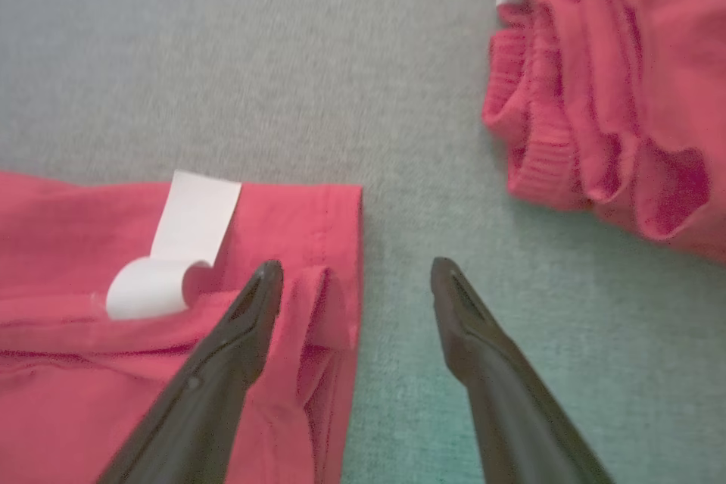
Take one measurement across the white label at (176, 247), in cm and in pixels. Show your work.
Actual span: about 5.6 cm
Edges: (136, 319), (216, 178)
Span in pixels = sqrt((216 - 136)^2 + (319 - 178)^2) = 162 px
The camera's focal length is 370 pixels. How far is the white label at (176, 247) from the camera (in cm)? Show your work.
Distance = focal length * actual span / span in pixels = 370 * 5.6 / 162 = 12.8 cm
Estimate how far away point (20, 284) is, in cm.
13.7
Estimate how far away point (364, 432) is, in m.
0.127
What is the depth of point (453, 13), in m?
0.197
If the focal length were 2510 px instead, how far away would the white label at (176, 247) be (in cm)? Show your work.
Distance = focal length * actual span / span in pixels = 2510 * 5.6 / 162 = 86.8 cm
